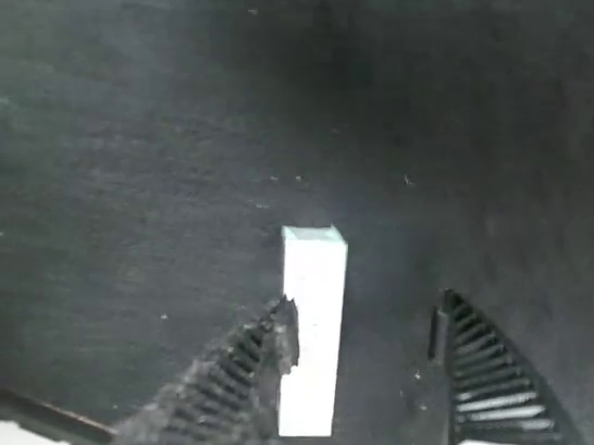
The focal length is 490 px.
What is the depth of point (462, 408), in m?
0.092
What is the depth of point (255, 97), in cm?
13.0
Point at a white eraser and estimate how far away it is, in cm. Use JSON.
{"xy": [313, 331], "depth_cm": 13.1}
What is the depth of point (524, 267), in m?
0.159
